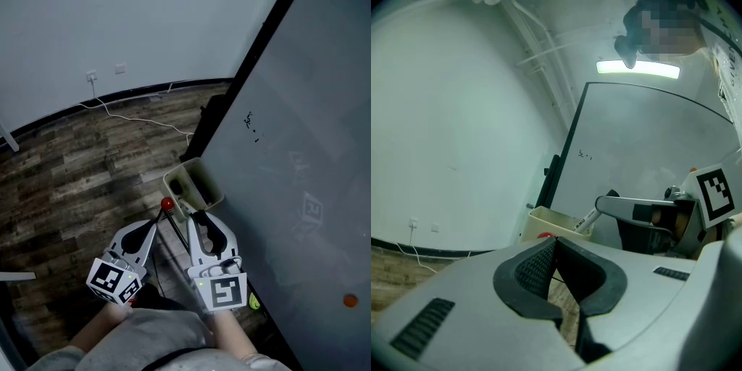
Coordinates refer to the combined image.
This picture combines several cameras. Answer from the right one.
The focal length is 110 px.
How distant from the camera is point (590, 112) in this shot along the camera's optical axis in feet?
1.298

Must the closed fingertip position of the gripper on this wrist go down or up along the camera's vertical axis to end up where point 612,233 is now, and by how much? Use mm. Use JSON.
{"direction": "down", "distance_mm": 64}

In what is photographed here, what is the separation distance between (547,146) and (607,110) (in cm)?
209.3

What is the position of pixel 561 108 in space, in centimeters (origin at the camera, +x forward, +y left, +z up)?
(220.6, -11.2, 178.0)

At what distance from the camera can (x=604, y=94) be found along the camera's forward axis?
0.422 metres

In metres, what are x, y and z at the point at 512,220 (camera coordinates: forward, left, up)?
(1.844, 0.803, -0.638)

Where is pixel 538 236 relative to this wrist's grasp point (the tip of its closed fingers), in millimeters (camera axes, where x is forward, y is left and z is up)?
(51, 34, -28)

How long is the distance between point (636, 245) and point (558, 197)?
0.701ft

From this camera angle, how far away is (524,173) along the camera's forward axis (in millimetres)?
1938

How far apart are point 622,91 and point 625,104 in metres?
0.147

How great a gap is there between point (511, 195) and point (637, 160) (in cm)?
180.2

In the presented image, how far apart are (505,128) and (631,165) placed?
1.679 meters

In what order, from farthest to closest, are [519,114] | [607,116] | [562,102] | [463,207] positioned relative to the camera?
[562,102] → [519,114] → [463,207] → [607,116]

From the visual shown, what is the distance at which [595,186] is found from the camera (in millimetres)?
289

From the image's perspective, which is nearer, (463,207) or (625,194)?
(625,194)

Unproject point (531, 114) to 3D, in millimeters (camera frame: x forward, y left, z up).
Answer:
(1773, 458, 1317)

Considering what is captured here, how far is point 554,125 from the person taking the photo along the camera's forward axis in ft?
7.931

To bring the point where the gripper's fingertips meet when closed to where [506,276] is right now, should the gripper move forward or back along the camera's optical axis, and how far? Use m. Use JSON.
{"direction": "back", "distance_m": 0.061}

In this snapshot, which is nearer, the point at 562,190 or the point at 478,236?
the point at 562,190

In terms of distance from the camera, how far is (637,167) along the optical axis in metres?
0.274

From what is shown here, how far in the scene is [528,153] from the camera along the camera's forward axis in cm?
192.2

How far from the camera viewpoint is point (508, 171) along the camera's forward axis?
1622mm

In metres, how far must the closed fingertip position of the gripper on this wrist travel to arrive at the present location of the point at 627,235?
0.115

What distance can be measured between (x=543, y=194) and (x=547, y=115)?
2454 mm

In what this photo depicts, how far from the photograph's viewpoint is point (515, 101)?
1.416 metres

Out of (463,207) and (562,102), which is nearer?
(463,207)

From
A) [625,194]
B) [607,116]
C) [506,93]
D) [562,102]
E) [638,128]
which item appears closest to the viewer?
[625,194]
